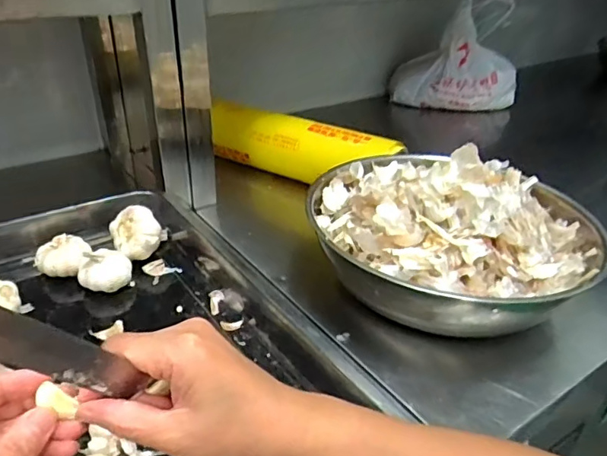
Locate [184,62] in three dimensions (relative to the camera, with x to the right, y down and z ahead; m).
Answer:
(-0.154, -0.213, 0.650)

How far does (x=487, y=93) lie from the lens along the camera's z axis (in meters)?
1.239

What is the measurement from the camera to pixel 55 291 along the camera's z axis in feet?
1.906

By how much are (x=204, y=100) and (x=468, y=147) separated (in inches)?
13.88

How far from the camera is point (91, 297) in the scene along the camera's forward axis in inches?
22.07

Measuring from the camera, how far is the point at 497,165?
0.630m

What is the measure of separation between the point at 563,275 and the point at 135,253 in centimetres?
47.0

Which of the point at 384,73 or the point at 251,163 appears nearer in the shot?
the point at 251,163

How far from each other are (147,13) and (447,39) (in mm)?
853

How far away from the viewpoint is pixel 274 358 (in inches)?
18.81

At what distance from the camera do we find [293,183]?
835mm

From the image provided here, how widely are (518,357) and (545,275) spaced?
0.116 metres

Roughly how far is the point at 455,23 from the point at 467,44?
6.4 centimetres

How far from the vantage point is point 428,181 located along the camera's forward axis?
1.758ft

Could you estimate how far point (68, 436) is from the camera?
0.861 ft

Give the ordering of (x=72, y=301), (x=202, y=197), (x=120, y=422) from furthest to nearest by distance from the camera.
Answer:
1. (x=202, y=197)
2. (x=72, y=301)
3. (x=120, y=422)

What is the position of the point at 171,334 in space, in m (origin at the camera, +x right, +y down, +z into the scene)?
(-0.072, 0.058, 0.267)

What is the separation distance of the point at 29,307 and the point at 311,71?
3.586 feet

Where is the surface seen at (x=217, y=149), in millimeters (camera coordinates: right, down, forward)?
(-148, -134, 864)

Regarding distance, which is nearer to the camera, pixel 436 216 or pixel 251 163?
pixel 436 216

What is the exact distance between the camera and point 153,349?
0.854 feet

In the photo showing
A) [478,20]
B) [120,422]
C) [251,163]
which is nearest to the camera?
[120,422]

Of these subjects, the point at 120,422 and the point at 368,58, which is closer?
the point at 120,422
